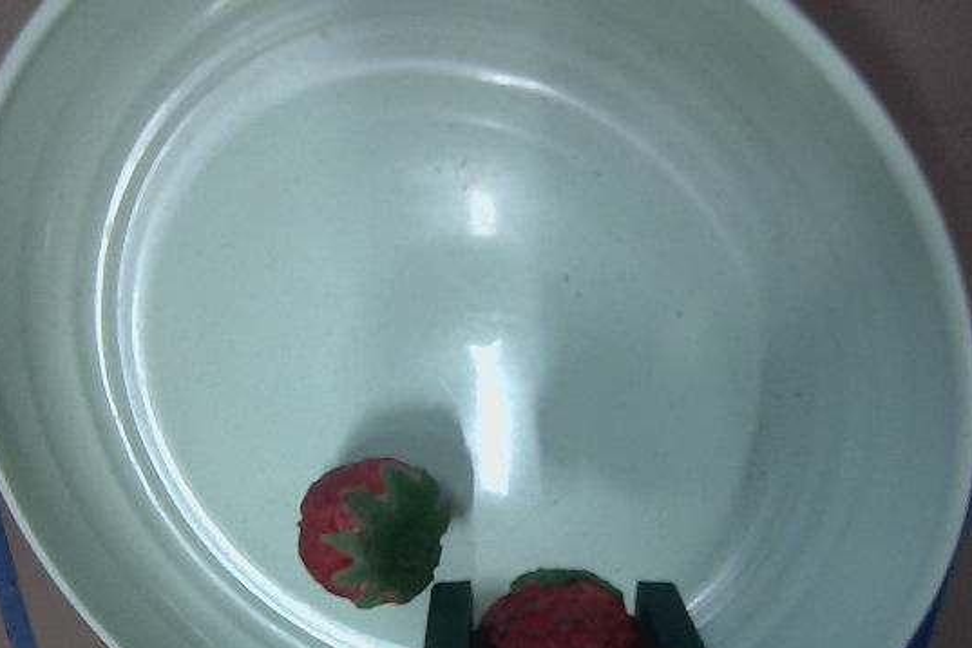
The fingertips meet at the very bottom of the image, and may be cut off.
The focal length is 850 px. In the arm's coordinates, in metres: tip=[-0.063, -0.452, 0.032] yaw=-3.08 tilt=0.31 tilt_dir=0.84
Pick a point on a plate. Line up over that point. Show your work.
Plate: pixel (609, 263)
Going straight down, the gripper lands at: (557, 635)
Error right in the picture ≈ 0.005 m
Error up in the picture ≈ 0.065 m
Picture right, in the arm's axes = (cos(yaw), sin(yaw)) = (cos(-3.08), sin(-3.08)) = (-0.998, -0.062)
Picture up, in the arm's axes = (-sin(yaw), cos(yaw)) = (0.062, -0.998)
Move = error right · picture right + error up · picture up = 0.005 · (-0.998, -0.062) + 0.065 · (0.062, -0.998) = (-0.001, -0.065) m
Goal = tip + move = (-0.063, -0.452) + (-0.001, -0.065) = (-0.064, -0.517) m
Distance to move = √((-0.001)² + (-0.065)²) = 0.065 m
Lined up before moving (within 0.02 m)? 0.065 ≥ 0.02, so no
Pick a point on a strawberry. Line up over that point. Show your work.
Strawberry: pixel (375, 516)
Going straight down, the gripper lands at: (557, 635)
Error right in the picture ≈ -0.037 m
Error up in the picture ≈ 0.018 m
Picture right, in the arm's axes = (cos(yaw), sin(yaw)) = (cos(-3.08), sin(-3.08)) = (-0.998, -0.062)
Picture up, in the arm's axes = (-sin(yaw), cos(yaw)) = (0.062, -0.998)
Move = error right · picture right + error up · picture up = -0.037 · (-0.998, -0.062) + 0.018 · (0.062, -0.998) = (0.038, -0.016) m
Goal = tip + move = (-0.063, -0.452) + (0.038, -0.016) = (-0.025, -0.468) m
Distance to move = √(0.038² + (-0.016)²) = 0.041 m
Lined up before moving (within 0.02 m)? 0.041 ≥ 0.02, so no
